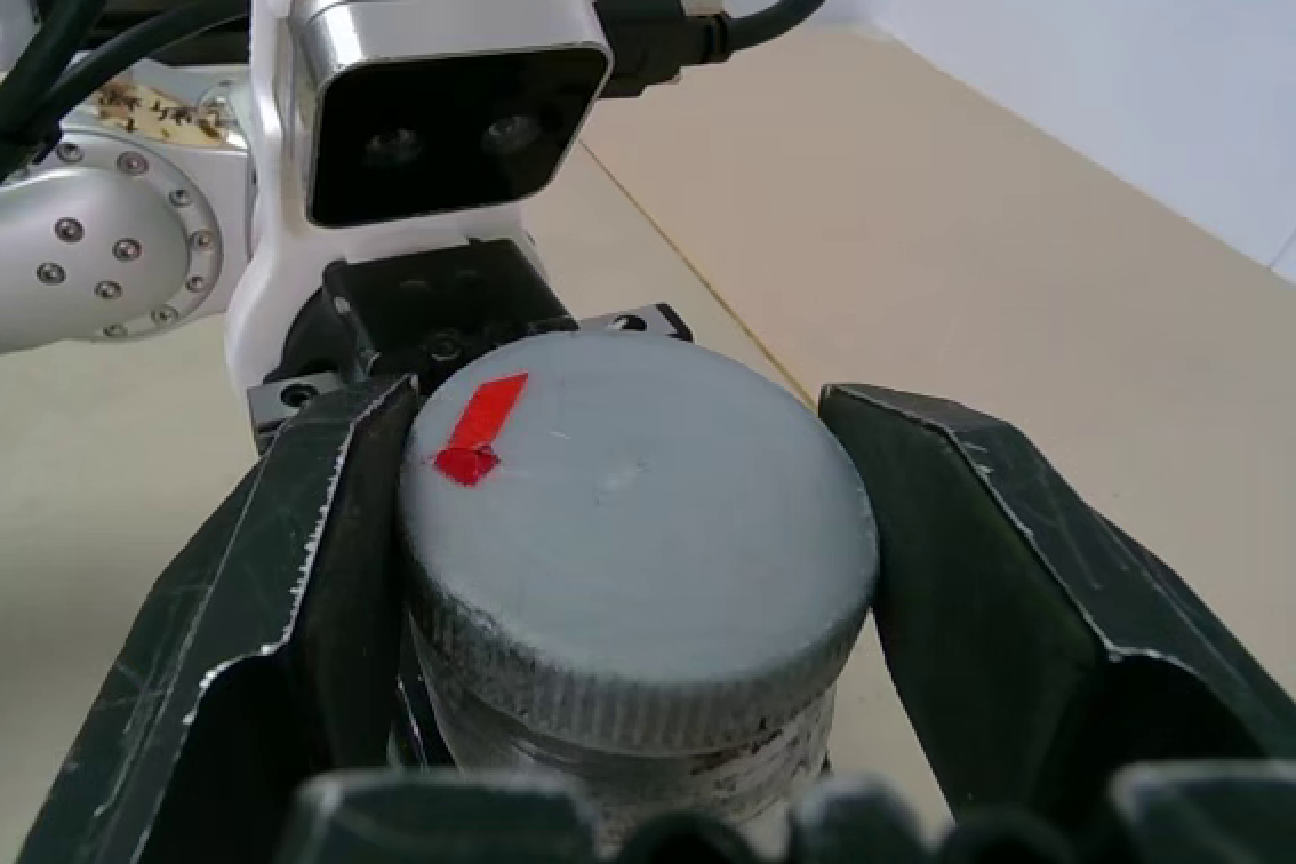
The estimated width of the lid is 4.3 cm.
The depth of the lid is 8.2 cm.
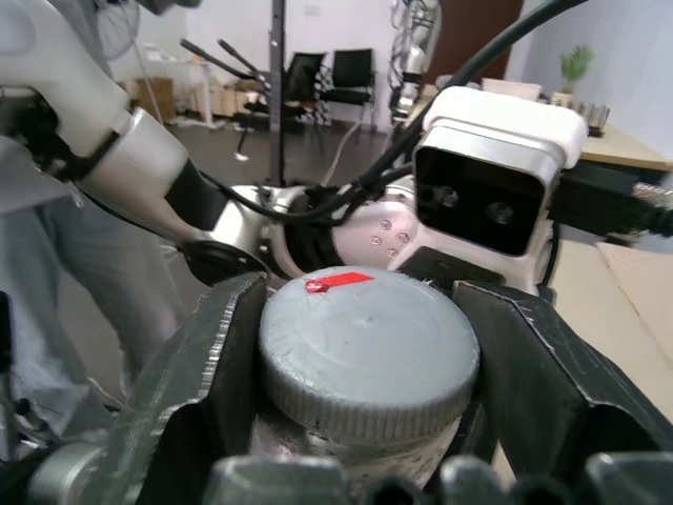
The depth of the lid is 7.7 cm.
